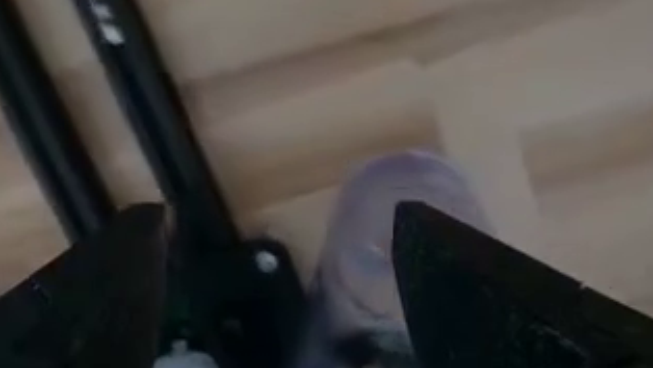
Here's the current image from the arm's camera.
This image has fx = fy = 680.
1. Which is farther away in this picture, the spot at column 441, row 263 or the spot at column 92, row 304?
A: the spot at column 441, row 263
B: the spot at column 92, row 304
A
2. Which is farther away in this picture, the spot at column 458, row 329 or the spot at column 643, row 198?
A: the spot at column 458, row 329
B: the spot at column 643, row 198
B
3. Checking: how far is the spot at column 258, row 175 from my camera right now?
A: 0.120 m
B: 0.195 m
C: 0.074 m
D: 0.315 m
D
